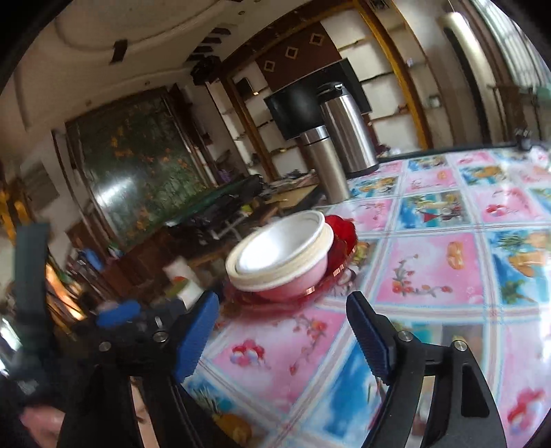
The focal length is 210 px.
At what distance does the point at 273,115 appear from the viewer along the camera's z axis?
252.8cm

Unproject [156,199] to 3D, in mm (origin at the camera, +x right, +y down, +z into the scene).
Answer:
(-1847, -554, 2733)

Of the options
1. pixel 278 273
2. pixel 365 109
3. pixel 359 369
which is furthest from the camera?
pixel 365 109

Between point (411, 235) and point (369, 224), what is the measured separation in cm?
9.1

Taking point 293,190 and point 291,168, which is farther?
point 291,168

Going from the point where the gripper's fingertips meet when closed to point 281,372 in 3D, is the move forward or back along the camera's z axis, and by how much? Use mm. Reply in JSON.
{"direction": "forward", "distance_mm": 53}

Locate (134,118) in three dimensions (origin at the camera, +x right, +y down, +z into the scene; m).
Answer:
(-2.288, -1.854, 2.325)

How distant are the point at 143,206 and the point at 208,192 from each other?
1.150 metres

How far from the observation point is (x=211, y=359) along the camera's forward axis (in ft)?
0.742

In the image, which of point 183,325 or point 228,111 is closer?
point 183,325

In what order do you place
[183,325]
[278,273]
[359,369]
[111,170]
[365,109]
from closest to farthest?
1. [183,325]
2. [359,369]
3. [278,273]
4. [365,109]
5. [111,170]

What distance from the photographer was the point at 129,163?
236.6cm

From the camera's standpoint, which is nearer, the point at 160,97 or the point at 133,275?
the point at 133,275

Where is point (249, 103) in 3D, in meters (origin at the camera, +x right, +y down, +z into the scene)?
(-0.472, -1.986, 2.689)

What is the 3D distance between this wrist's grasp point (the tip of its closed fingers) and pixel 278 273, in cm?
9.2

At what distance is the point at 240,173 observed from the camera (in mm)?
3562

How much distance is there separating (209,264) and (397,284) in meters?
1.776

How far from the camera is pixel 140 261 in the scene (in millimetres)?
2381

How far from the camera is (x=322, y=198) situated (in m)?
0.575

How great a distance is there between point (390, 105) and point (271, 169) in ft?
6.504

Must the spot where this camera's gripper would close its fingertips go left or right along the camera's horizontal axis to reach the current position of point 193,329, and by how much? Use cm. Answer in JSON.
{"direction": "left", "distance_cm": 3.9}

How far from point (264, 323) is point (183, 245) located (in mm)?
2268

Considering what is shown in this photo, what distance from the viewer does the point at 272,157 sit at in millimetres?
3116

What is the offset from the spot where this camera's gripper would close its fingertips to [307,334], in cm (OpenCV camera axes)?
(2.8, 7.0, 8.6)

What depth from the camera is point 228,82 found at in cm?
251.9

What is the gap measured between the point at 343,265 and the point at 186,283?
4.826 ft

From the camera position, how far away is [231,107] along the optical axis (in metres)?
2.782
